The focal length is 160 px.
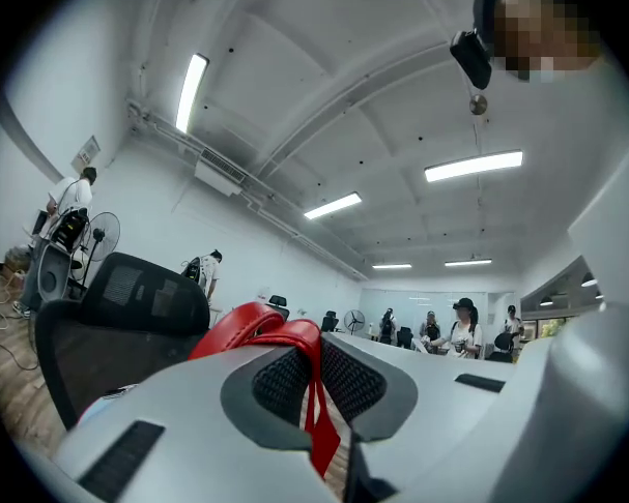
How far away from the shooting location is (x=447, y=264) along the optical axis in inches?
135.74

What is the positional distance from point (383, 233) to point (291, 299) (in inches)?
133.57

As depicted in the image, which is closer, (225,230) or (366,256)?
(225,230)

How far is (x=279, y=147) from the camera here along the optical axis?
7.375 feet

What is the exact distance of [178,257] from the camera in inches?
95.80

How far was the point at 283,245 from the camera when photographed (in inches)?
160.74

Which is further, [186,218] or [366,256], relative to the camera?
[366,256]

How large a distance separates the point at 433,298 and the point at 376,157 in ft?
15.075

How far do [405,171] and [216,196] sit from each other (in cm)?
384.6

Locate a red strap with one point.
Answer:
[314, 352]

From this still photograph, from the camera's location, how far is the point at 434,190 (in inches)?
101.25

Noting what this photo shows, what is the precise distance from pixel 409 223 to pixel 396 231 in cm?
58.2

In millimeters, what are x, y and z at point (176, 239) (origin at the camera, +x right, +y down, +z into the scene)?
(-2627, -243, 2433)

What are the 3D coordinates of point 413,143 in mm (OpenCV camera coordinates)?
(1525, -1695, 1897)

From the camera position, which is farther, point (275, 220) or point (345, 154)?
point (275, 220)

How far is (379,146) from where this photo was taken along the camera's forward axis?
215.0cm

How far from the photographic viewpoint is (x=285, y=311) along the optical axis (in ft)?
9.272

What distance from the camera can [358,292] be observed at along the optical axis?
6333 mm
